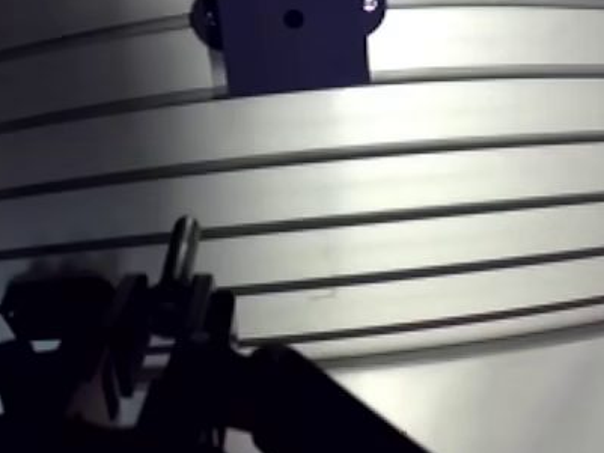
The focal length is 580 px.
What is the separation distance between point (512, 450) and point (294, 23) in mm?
458

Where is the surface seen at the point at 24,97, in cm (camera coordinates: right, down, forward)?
(-18.7, -8.9, 35.3)

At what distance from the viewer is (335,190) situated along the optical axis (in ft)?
1.304

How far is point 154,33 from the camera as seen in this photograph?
0.343 metres

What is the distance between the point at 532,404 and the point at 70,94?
46.9 cm

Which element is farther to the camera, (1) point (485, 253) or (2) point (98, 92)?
(1) point (485, 253)

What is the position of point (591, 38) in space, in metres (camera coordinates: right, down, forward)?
(0.204, -0.132, 0.354)

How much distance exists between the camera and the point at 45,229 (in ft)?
1.308

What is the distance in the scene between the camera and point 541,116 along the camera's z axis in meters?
0.379

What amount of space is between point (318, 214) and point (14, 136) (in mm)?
222

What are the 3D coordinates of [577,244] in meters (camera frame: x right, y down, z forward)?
(0.223, 0.014, 0.429)

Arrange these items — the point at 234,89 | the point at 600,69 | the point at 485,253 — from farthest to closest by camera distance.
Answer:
the point at 485,253, the point at 600,69, the point at 234,89

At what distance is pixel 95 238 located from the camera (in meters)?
0.404

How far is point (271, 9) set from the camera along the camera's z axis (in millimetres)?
276

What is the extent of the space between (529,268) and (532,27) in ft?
0.620

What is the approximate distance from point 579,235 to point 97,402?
0.406 metres

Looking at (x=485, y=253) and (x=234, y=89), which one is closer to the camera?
(x=234, y=89)

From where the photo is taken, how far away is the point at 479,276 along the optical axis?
0.436m

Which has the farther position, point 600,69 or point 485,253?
point 485,253

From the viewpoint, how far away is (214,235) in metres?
0.413

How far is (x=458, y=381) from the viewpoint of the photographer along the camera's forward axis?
473 mm

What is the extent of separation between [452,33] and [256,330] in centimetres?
26.4

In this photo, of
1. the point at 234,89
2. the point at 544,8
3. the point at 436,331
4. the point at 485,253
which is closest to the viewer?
the point at 234,89
